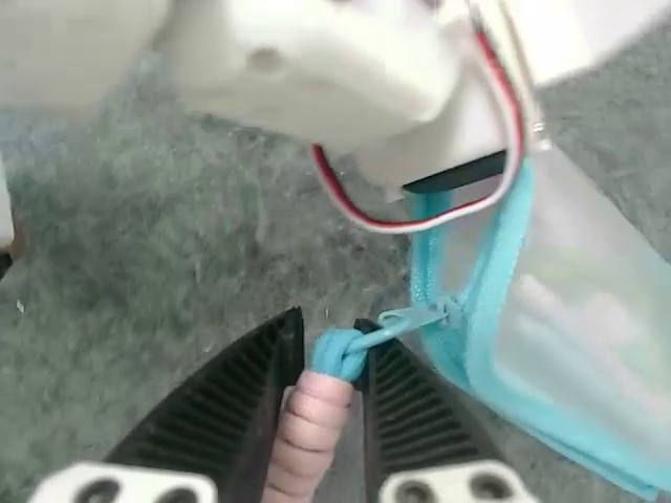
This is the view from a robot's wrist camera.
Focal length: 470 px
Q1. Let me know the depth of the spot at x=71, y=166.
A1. 22.9 centimetres

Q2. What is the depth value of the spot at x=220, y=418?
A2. 9.1 centimetres

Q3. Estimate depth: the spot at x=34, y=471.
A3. 20.4 centimetres

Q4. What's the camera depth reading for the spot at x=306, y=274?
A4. 24.7 centimetres

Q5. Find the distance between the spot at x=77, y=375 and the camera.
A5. 21.4 centimetres

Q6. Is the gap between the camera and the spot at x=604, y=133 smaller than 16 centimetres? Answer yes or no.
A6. No

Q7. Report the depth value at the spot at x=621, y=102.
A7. 32.7 centimetres

